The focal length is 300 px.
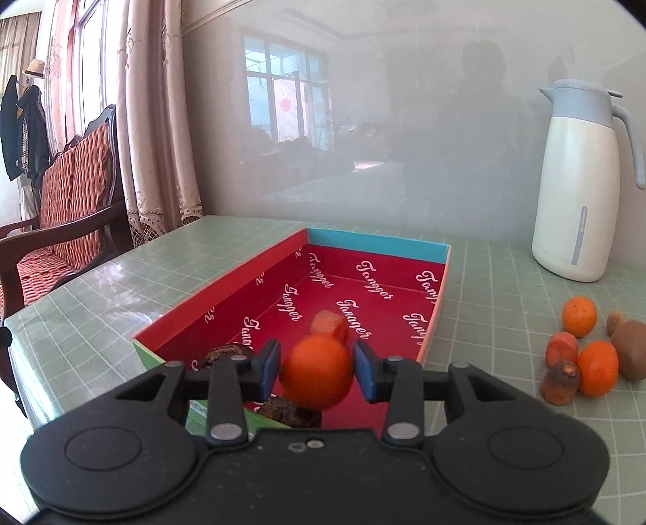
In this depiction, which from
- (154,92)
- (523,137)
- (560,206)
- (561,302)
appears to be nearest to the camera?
(561,302)

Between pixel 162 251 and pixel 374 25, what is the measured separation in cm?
54.2

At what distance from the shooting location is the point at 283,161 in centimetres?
57.4

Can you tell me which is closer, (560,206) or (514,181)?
(560,206)

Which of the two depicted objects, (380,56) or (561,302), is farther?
(380,56)

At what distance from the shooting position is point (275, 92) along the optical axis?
0.520 metres

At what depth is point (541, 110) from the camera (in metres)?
0.308

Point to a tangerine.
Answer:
(316,372)

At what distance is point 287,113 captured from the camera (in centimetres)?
52.8

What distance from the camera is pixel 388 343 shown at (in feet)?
0.766

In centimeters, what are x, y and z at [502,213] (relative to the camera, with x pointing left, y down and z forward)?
(-29.8, -9.6, 40.8)

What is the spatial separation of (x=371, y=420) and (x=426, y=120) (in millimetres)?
440

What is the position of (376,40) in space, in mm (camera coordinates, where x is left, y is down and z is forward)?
(-101, -396, 389)

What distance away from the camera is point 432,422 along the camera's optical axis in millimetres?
161

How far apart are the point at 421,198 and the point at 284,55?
1.267ft

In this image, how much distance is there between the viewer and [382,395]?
0.291ft

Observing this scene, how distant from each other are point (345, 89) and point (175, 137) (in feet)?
1.348

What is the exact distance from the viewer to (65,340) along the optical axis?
0.800 feet
